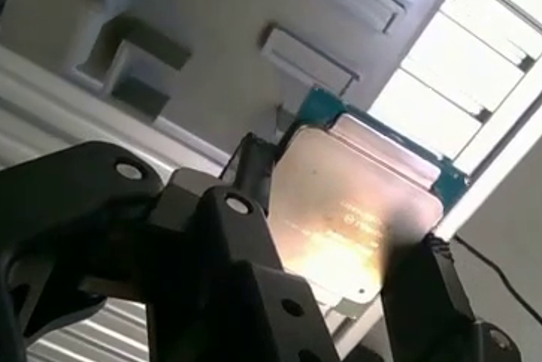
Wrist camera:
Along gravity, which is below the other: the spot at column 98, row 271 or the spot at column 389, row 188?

the spot at column 389, row 188

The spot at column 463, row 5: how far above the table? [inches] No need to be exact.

approx. 0 in

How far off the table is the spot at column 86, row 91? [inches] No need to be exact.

approx. 0 in

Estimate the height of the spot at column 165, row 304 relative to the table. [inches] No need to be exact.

approx. 11 in

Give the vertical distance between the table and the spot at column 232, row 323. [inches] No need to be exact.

approx. 11 in

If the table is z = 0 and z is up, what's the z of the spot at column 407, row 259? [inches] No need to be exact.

approx. 9 in

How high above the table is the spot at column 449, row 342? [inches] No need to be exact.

approx. 10 in

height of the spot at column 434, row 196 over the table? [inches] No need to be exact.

approx. 9 in

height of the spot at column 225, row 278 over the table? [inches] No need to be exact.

approx. 11 in

